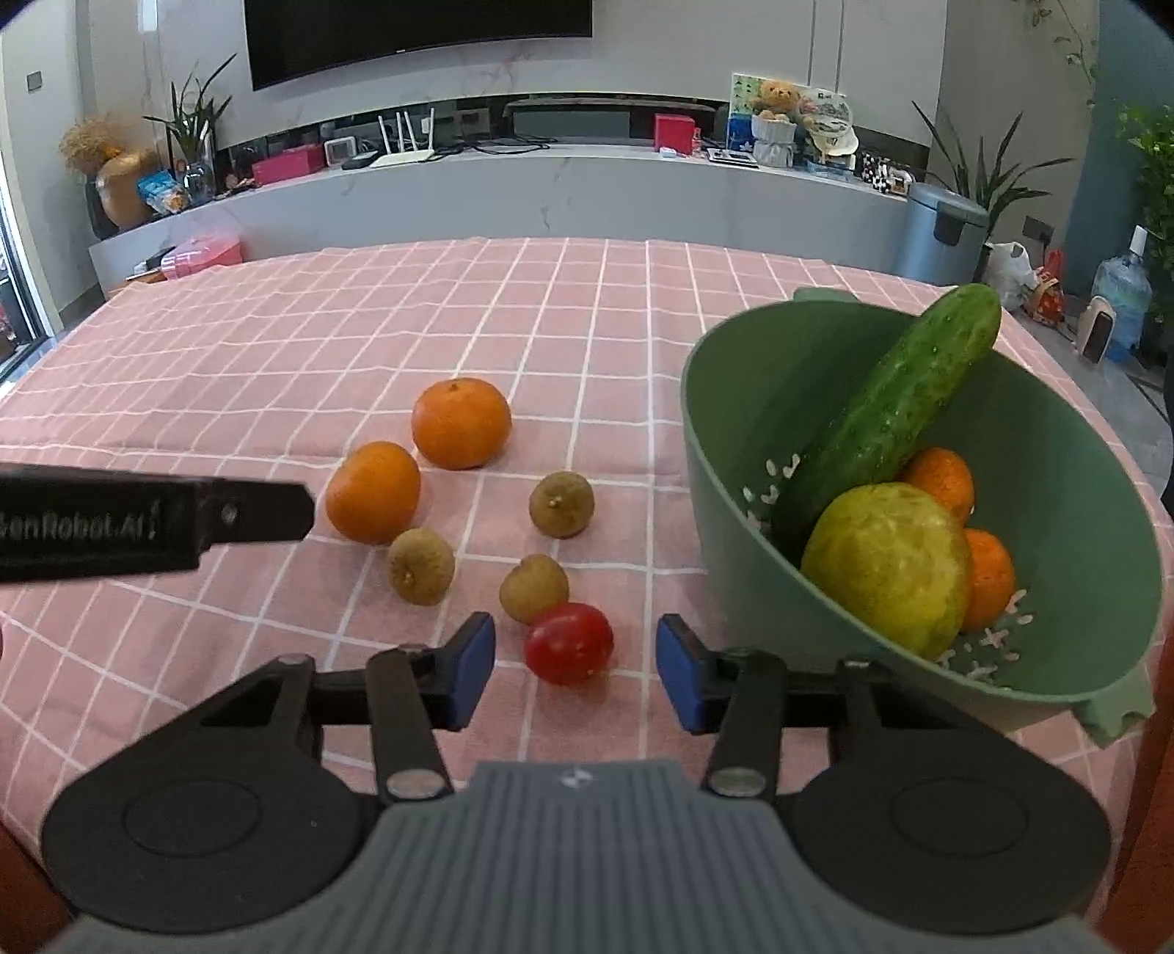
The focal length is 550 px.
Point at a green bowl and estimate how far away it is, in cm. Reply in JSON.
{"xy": [772, 372], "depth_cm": 22.2}
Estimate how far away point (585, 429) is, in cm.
27.8
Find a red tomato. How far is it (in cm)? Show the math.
Position in the image: (572, 641)
Edges: (528, 667), (607, 621)
Size in the image = sqrt((607 - 528)^2 + (667 - 621)^2) = 91 px
True size: about 3.0 cm
Distance = focal length * true size / size in the image = 550 * 3.0 / 91 = 18.1 cm
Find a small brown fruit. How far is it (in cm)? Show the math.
Position in the image: (560, 501)
Edges: (562, 471), (562, 538)
Size in the image = 538 - 471 = 67 px
True size: about 2.7 cm
Distance = focal length * true size / size in the image = 550 * 2.7 / 67 = 22.2 cm
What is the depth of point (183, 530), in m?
0.093
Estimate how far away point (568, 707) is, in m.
0.175
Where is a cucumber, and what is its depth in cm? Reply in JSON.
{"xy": [870, 439], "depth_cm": 19.0}
